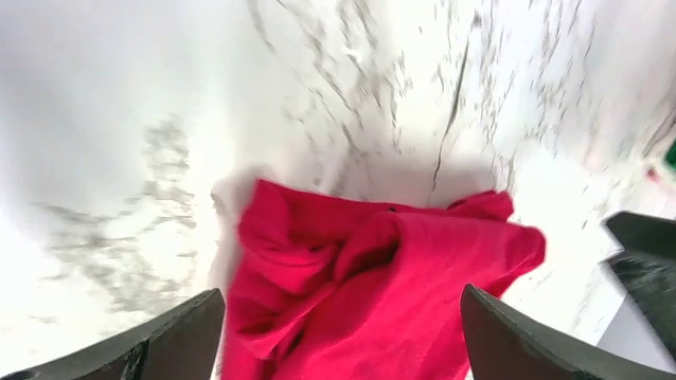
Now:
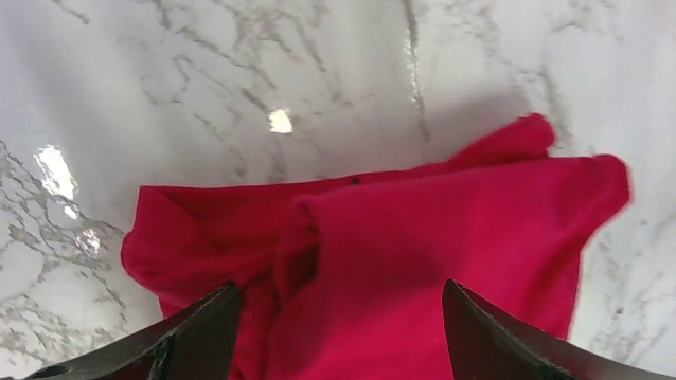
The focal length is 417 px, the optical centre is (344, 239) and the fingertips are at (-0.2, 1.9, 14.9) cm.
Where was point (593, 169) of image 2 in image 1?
[528, 237]
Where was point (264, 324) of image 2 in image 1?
[316, 301]
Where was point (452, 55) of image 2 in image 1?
[467, 136]
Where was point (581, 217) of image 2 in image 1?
[517, 265]
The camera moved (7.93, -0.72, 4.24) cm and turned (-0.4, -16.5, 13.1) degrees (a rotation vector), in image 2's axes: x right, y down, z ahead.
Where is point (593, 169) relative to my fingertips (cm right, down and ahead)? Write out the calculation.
Match in image 1: (528, 237)
Lens distortion: small
Corrected for the turn = (528, 237) rotated by (0.4, 16.5, -13.1) degrees = (689, 168)
Shift in x = 689 - 593 = 96 px
Pixels from centre = 689 - 344 = 345 px
Depth = (focal length * move right - pixels from centre * move ahead) / shift = (417 * 7.93 - 345 * 4.24) / 96 = (3306.81 - 1462.8) / 96 = 1844.01 / 96 = 19.2 cm
Right of the camera: about 11.6 cm
Down from the camera: about -3.3 cm
From the fingertips = (right, down, depth) - fingertips = (11.6, -3.3, 19.2) - (-0.2, 1.9, 14.9) = (11.8, -5.2, 4.3) cm
Is that point where the fingertips would close? no
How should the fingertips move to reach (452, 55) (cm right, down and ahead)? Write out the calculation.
Match in image 1: (467, 136)
Lens distortion: small
Corrected for the turn = (467, 136) rotated by (0.4, 16.5, -13.1) degrees = (581, 76)
Shift in x = 581 - 452 = 129 px
Pixels from centre = 581 - 344 = 237 px
Depth = (focal length * move right - pixels from centre * move ahead) / shift = (417 * 7.93 - 237 * 4.24) / 129 = (3306.81 - 1004.88) / 129 = 2301.93 / 129 = 17.8 cm
Right of the camera = (x - centre x) * depth / focal length = (452 - 344) * 17.8 / 417 = 4.6 cm
Down from the camera = (y - centre y) * depth / focal length = (55 - 239) * 17.8 / 417 = -7.9 cm
From the fingertips = (right, down, depth) - fingertips = (4.6, -7.9, 17.8) - (-0.2, 1.9, 14.9) = (4.8, -9.8, 2.9) cm
Is that point where the fingertips would close? no
